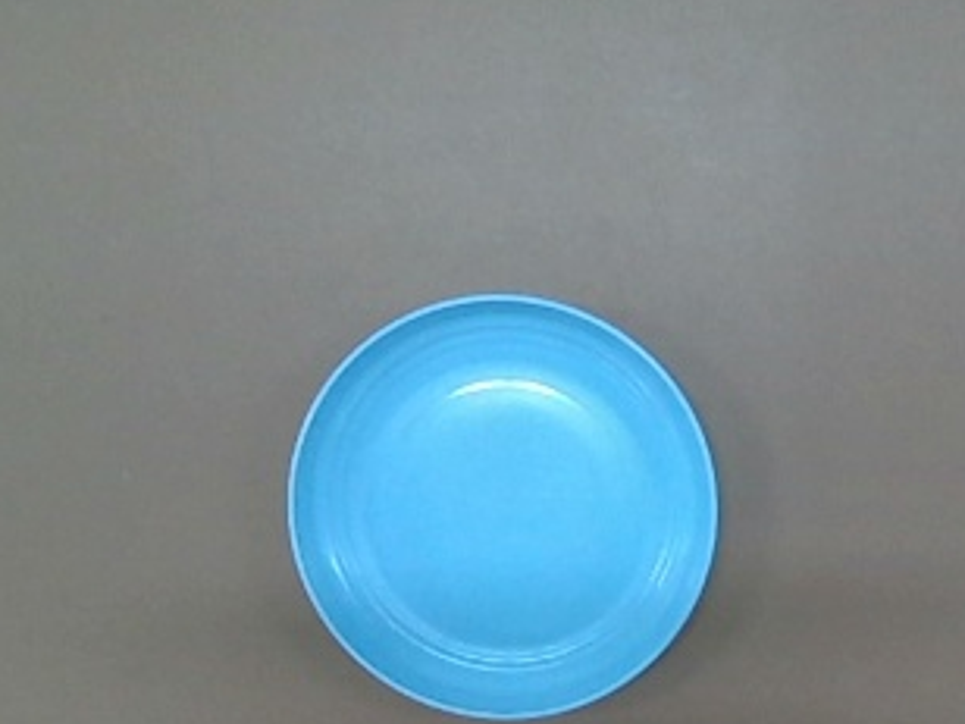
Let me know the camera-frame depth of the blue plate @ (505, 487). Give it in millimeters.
574
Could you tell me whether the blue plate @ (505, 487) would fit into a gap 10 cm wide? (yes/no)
no
